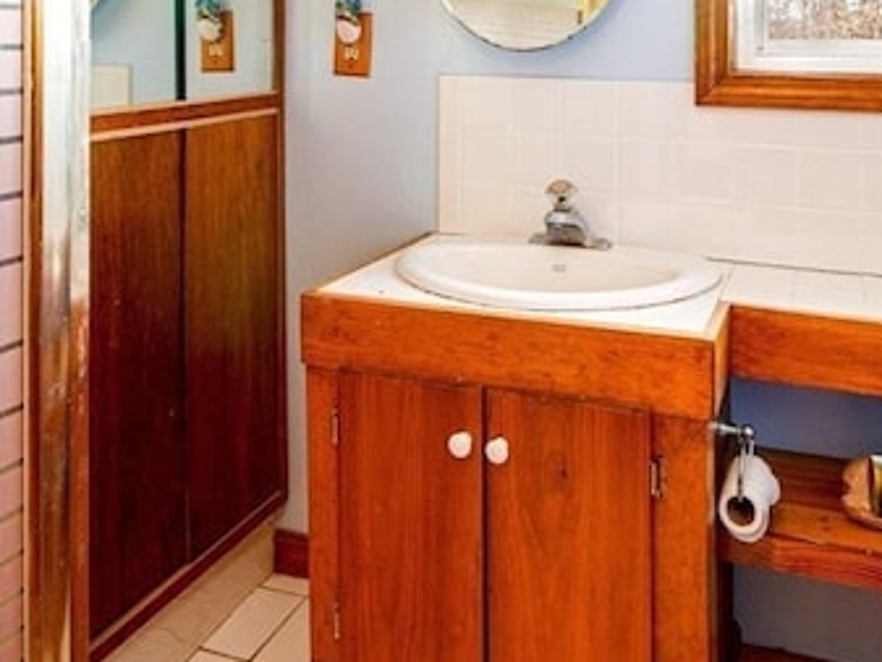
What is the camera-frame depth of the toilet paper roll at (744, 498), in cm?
175.8
